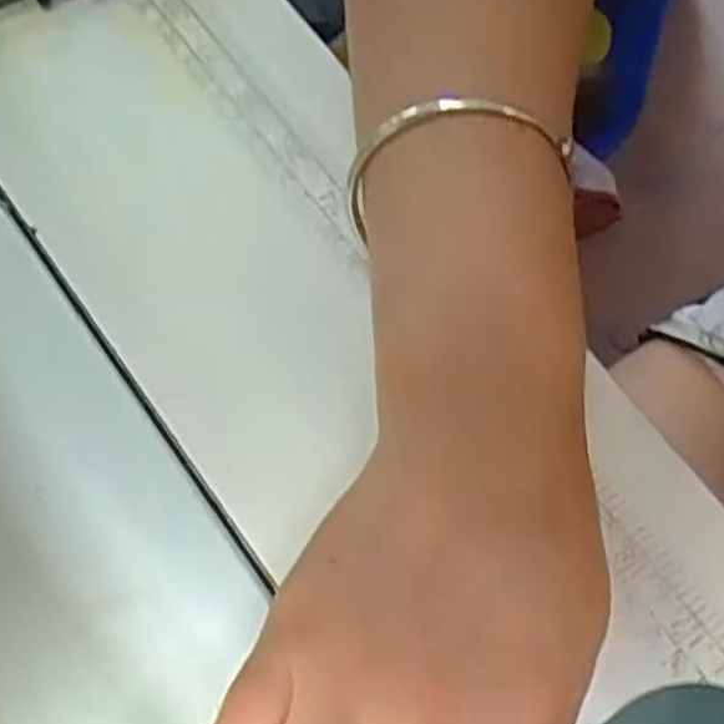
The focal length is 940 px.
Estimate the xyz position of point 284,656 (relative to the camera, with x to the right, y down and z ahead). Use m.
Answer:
(-0.018, 0.068, 0.211)

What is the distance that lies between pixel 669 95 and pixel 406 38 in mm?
1058

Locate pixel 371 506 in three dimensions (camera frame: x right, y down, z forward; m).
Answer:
(0.002, 0.035, 0.220)

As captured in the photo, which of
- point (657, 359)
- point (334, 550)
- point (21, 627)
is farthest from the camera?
point (657, 359)

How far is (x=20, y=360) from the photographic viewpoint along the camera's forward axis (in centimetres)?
31.2

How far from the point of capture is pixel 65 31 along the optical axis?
0.367 metres

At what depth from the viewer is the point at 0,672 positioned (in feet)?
0.867

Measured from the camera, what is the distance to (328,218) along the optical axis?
32.4 centimetres

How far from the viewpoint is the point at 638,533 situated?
0.875 feet

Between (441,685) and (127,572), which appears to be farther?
(127,572)

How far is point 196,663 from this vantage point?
0.262m

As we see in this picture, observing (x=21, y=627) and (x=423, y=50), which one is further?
(x=423, y=50)

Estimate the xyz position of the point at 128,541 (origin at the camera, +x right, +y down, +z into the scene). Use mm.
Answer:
(-69, 54, 280)

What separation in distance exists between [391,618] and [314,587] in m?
0.023

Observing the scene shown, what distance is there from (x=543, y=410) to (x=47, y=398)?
0.162 m

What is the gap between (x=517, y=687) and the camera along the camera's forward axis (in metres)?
0.197

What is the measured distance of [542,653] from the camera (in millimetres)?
201

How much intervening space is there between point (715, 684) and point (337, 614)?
115 mm

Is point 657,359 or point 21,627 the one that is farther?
point 657,359

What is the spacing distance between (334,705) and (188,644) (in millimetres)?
76

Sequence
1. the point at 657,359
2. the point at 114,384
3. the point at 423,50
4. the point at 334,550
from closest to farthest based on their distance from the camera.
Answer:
the point at 334,550
the point at 114,384
the point at 423,50
the point at 657,359

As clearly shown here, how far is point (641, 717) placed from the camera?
0.242 metres

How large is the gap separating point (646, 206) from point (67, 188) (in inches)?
44.70
